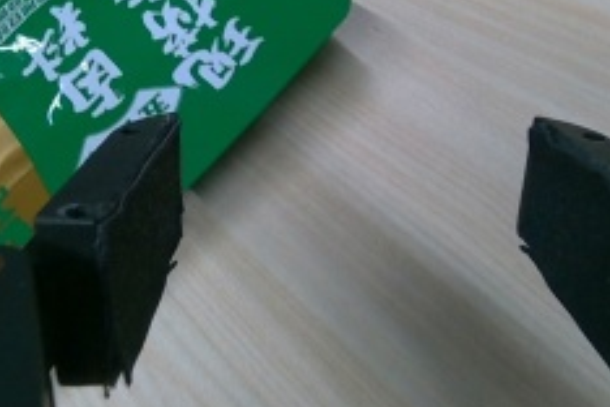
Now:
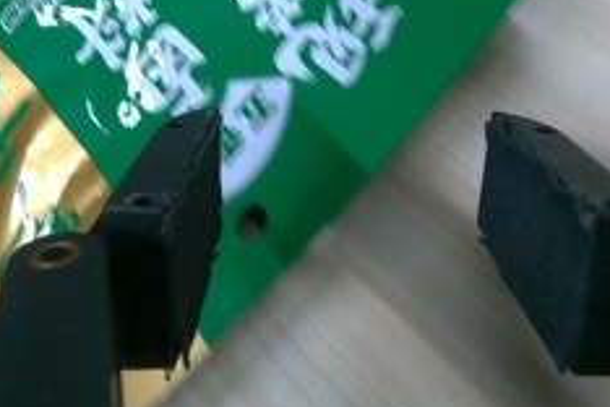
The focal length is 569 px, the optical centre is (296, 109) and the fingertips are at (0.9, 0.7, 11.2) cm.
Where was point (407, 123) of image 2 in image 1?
[255, 116]
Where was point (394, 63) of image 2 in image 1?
[251, 73]
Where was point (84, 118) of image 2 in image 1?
[22, 117]
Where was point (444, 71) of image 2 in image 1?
[283, 78]
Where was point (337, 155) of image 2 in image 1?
[204, 139]
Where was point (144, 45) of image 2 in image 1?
[76, 63]
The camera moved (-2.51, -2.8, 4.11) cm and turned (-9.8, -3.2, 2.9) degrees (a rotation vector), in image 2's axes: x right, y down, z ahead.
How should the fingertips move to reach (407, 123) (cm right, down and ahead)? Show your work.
Match in image 1: (255, 116)
Lens distortion: small
Corrected for the turn = (255, 116) rotated by (9.8, 3.2, -2.9) degrees = (285, 19)
Shift in x = 285 − 407 = -122 px
Pixels from centre = 285 − 296 = -11 px
Depth = (focal length × move right − pixels from centre × move ahead) / shift = (569 × (-2.51) − (-11) × 4.11) / (-122) = (-1428.19 − (-45.21)) / (-122) = -1382.98 / (-122) = 11.3 cm
Right of the camera = (x − centre x) × depth / focal length = (407 − 296) × 11.3 / 569 = 2.2 cm
Down from the camera = (y − centre y) × depth / focal length = (123 − 109) × 11.3 / 569 = 0.3 cm
Offset = (right, down, depth) − fingertips = (2.2, 0.3, 11.3) − (0.9, 0.7, 11.2) = (1.3, -0.4, 0.1) cm
Would closing now pinch that exact spot? yes
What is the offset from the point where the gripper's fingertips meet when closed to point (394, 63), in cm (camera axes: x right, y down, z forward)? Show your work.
Match in image 1: (251, 73)
Lens distortion: small
Corrected for the turn = (251, 73) rotated by (9.8, 3.2, -2.9) degrees = (278, -25)
Shift in x = 278 − 394 = -116 px
Pixels from centre = 278 − 296 = -18 px
Depth = (focal length × move right − pixels from centre × move ahead) / shift = (569 × (-2.51) − (-18) × 4.11) / (-116) = (-1428.19 − (-73.98)) / (-116) = -1354.21 / (-116) = 11.7 cm
Right of the camera = (x − centre x) × depth / focal length = (394 − 296) × 11.7 / 569 = 2.0 cm
Down from the camera = (y − centre y) × depth / focal length = (63 − 109) × 11.7 / 569 = -0.9 cm
Offset = (right, down, depth) − fingertips = (2.0, -0.9, 11.7) − (0.9, 0.7, 11.2) = (1.1, -1.6, 0.5) cm
Would closing now pinch that exact spot? maybe
